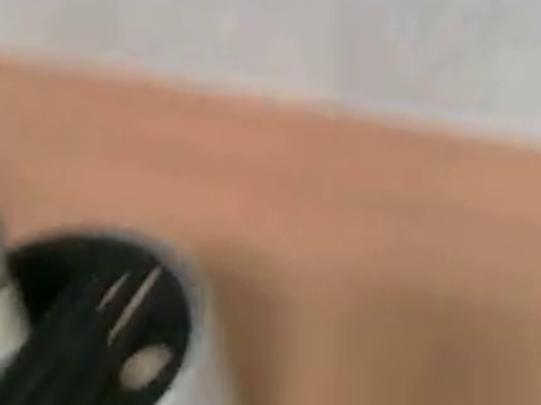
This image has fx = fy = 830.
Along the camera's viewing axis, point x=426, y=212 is 0.772 m out.
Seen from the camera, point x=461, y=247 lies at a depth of 0.730 m.
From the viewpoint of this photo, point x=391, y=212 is 0.776 m away.
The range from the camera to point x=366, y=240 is 0.749 m.
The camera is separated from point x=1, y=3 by 1.012 m.
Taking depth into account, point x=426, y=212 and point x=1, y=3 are 0.603 m apart.
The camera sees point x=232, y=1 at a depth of 0.850 m.
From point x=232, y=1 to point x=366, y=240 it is 0.292 m.
